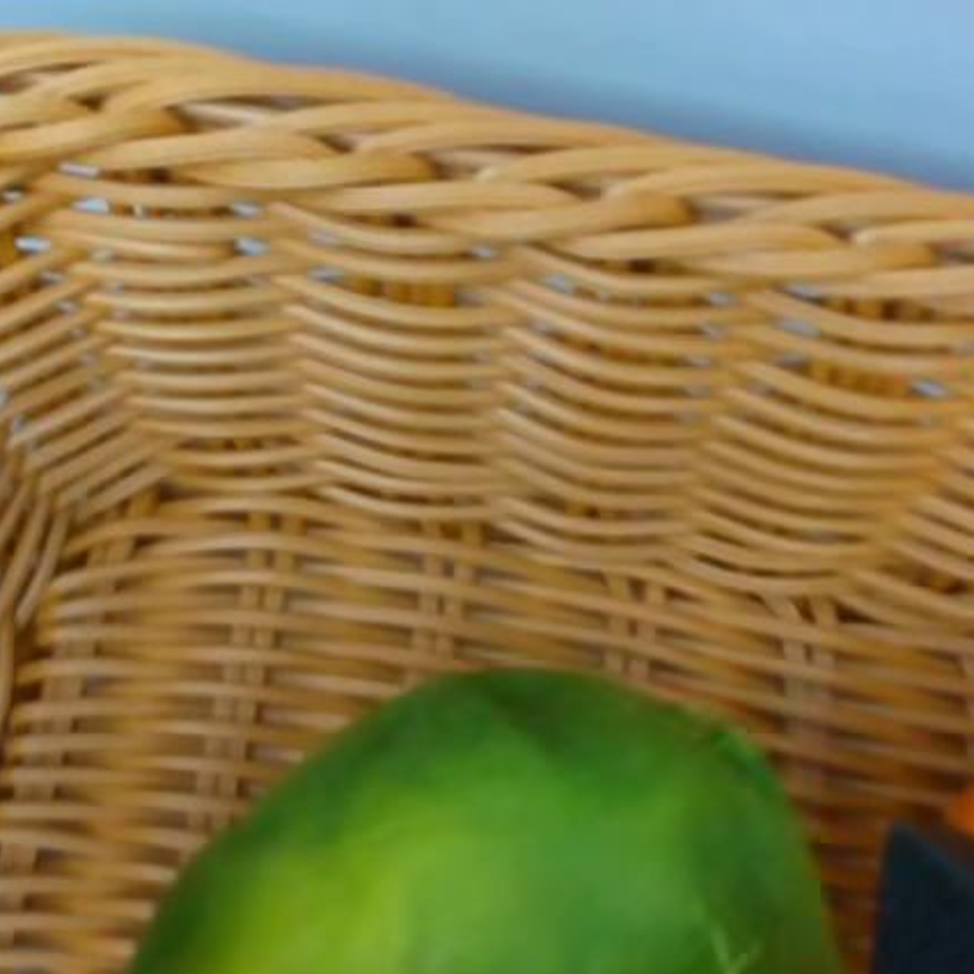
Which direction, left or right, aligns the end effector with the green fruit @ (491, 897)?
1. left 2. right
2.
